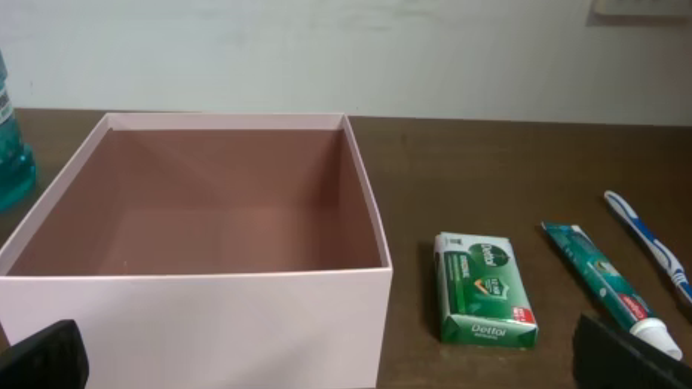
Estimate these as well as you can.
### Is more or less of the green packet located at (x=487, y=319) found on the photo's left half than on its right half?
less

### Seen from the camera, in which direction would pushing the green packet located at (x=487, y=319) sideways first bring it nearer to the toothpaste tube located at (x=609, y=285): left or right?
right

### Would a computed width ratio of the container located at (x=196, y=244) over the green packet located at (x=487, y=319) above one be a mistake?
no

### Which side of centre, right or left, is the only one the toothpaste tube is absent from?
left

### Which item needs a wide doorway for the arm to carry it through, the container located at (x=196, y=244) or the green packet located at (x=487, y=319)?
the container

